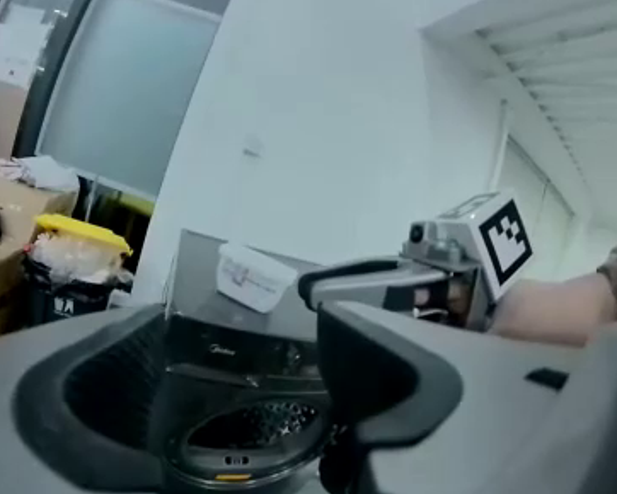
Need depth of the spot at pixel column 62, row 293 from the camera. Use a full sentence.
Measured from the camera, the spot at pixel column 62, row 293 is 27.9 in away.
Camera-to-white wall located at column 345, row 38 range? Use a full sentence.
The distance from the camera to the white wall located at column 345, row 38 comes out to 43.8 in.
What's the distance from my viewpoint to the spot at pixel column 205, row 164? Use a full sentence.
From where the picture was taken, the spot at pixel column 205, row 164 is about 42.6 in away.
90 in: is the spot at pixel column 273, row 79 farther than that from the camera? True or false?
false
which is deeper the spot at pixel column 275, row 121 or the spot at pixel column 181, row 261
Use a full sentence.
Of the spot at pixel column 275, row 121 and the spot at pixel column 181, row 261, the more distant from the viewpoint is the spot at pixel column 275, row 121.
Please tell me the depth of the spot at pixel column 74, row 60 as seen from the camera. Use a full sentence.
Looking through the camera, the spot at pixel column 74, row 60 is about 32.2 in away.
